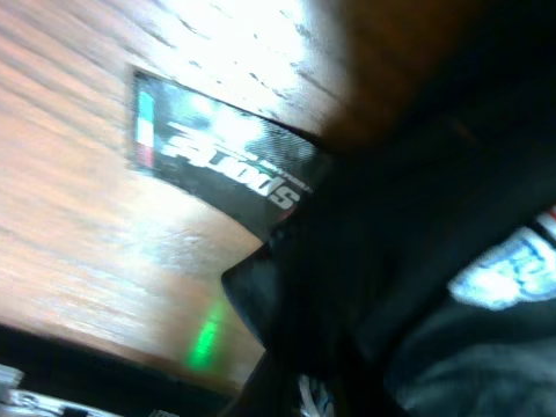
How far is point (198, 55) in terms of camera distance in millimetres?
75

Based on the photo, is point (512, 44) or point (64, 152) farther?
point (64, 152)

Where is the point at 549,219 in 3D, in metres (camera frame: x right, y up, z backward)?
(0.061, -0.002, -0.078)

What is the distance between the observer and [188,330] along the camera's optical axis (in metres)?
0.190

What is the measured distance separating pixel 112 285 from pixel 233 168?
0.103 metres

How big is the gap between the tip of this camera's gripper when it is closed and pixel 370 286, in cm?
2.8

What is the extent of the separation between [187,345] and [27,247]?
93mm

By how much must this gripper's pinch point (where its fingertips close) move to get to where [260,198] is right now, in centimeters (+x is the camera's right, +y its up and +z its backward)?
(-1.2, 3.7, -0.6)

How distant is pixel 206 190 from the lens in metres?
0.103

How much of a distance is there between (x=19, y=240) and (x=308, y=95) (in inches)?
5.19

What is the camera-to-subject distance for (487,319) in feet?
0.380

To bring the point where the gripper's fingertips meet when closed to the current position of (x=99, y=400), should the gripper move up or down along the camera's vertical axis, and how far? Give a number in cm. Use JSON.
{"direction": "down", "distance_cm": 8.5}

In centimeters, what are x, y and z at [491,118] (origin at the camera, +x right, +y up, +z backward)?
(4.1, 1.7, -6.8)

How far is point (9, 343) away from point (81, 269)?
0.128 meters

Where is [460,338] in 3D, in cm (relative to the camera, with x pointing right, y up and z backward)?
(6.6, -4.7, -12.9)

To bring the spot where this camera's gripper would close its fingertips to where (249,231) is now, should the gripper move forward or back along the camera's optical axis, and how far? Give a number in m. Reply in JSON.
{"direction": "forward", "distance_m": 0.020}

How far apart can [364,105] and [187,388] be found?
0.836ft

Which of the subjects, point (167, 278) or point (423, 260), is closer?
point (423, 260)

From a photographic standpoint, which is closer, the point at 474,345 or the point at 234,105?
the point at 234,105

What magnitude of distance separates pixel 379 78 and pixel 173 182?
0.061 metres

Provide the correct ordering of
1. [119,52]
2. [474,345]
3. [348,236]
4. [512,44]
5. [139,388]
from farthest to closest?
[139,388] → [474,345] → [348,236] → [119,52] → [512,44]

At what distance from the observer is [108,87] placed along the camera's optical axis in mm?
86

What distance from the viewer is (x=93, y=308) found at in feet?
0.626

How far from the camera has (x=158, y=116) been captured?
0.089 m

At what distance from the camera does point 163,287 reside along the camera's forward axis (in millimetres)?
159

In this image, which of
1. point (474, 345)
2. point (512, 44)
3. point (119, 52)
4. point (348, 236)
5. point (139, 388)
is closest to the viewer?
point (512, 44)

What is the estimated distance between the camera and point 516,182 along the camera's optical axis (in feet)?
0.242
